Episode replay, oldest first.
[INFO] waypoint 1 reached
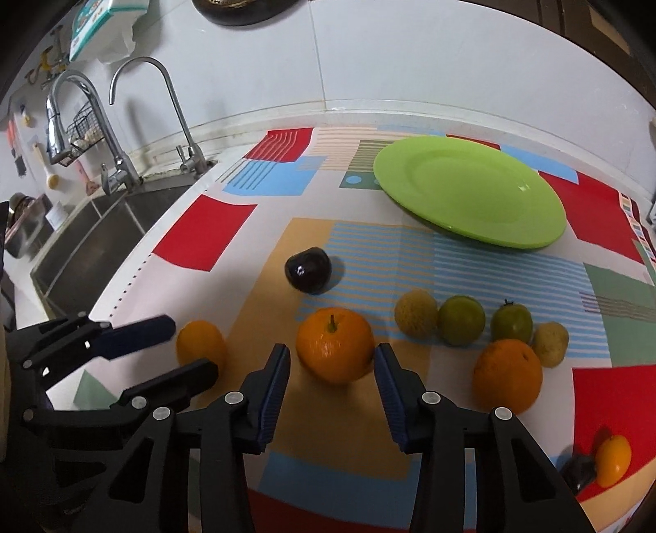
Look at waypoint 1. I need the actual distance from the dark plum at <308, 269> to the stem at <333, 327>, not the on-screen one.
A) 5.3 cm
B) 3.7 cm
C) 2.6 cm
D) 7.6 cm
A)

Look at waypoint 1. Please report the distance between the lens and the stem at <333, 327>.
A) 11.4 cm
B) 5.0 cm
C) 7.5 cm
A)

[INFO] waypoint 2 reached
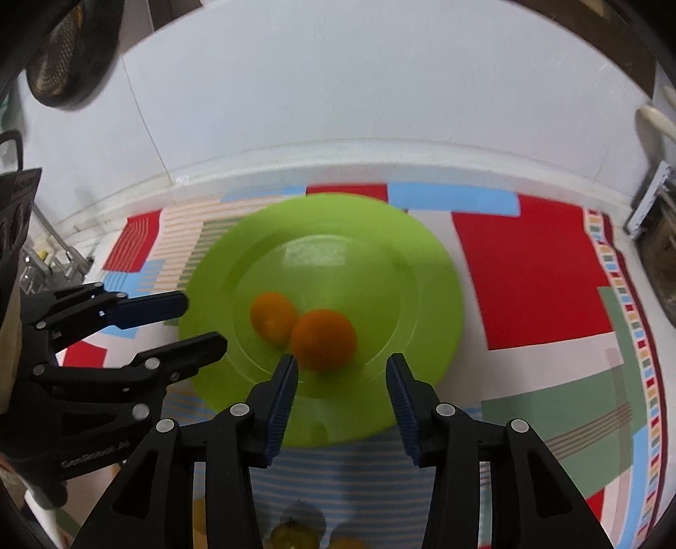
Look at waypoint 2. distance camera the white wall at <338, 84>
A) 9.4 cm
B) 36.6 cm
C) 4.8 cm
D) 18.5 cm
D)

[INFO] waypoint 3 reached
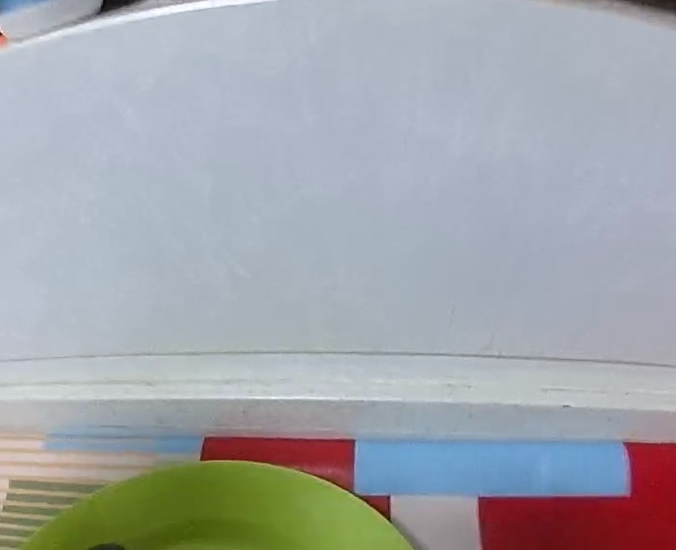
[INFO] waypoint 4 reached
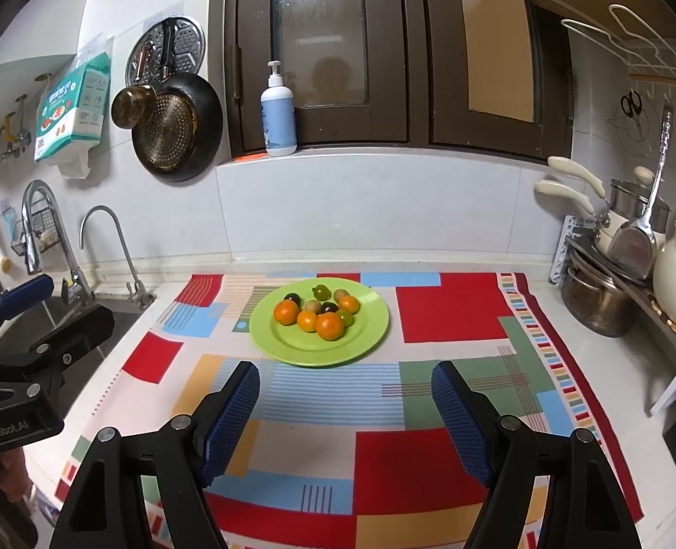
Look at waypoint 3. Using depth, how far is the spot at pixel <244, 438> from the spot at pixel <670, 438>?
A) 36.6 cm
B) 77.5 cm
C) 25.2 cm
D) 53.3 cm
C)

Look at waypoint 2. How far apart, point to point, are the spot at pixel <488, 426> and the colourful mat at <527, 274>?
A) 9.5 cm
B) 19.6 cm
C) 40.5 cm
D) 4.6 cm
B)

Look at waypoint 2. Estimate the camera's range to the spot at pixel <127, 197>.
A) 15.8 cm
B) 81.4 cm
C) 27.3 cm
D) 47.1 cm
C)

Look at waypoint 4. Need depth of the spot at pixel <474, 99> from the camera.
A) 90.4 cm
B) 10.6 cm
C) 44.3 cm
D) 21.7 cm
C)

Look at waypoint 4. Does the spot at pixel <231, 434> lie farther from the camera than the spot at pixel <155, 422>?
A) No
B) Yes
A)

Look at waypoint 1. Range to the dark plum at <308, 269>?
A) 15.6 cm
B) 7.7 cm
A)

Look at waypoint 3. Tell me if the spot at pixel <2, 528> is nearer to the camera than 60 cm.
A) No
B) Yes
B)

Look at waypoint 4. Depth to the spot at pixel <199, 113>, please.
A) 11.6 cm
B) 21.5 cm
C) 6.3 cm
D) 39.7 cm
D)

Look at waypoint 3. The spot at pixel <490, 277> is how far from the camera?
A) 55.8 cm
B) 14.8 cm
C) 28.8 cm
C)

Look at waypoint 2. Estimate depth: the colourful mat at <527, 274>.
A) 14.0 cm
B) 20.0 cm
B)

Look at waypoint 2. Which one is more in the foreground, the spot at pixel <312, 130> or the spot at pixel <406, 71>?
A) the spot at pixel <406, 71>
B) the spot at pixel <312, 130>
A)

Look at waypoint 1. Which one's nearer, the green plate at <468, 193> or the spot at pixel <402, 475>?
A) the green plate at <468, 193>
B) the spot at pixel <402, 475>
B)

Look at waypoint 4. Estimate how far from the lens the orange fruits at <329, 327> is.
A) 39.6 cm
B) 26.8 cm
A)

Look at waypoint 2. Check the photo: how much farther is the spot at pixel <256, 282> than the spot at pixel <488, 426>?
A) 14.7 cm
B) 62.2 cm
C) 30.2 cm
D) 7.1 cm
A)

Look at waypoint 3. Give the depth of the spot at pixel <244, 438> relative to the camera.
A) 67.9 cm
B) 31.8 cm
B)

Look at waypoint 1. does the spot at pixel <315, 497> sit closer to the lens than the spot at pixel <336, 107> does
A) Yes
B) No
A)

